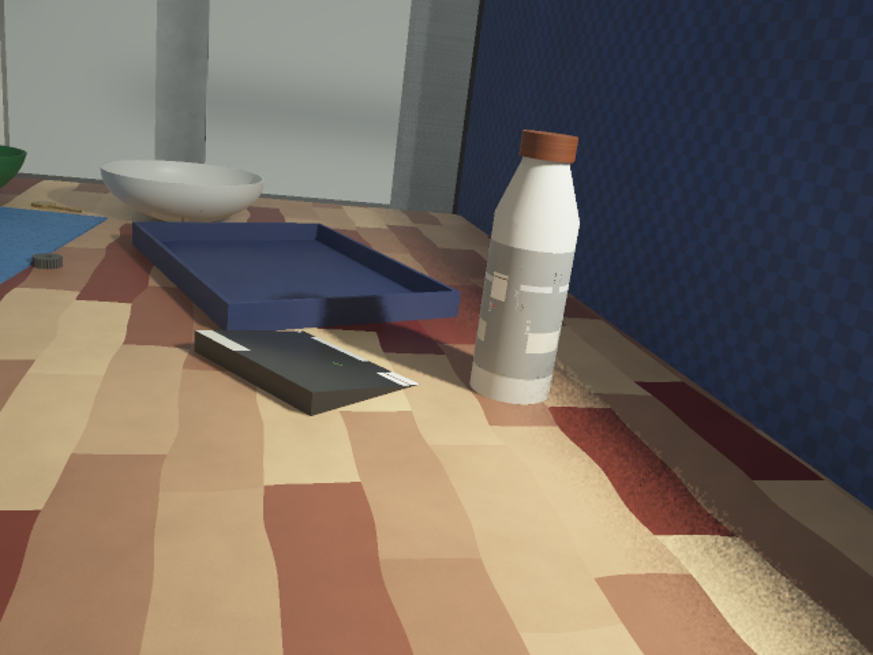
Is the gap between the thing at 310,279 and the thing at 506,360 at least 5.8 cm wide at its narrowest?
Yes
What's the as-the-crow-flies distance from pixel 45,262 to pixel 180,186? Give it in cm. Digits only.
17.3
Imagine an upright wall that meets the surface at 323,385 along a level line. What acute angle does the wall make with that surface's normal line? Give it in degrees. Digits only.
10
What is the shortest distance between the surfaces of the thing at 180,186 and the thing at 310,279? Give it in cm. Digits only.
3.2
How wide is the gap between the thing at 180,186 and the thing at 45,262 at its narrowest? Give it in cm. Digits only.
14.5
